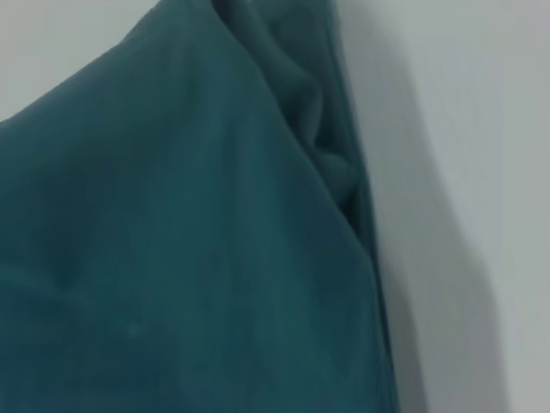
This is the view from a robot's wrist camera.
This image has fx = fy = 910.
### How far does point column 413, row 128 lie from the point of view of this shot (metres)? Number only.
0.295

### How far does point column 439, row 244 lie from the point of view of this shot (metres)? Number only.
0.267

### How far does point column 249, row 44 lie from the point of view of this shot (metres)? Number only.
0.321

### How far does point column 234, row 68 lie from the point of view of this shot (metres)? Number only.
0.302

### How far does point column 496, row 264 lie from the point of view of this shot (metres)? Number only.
0.256

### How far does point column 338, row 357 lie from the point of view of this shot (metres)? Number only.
0.254

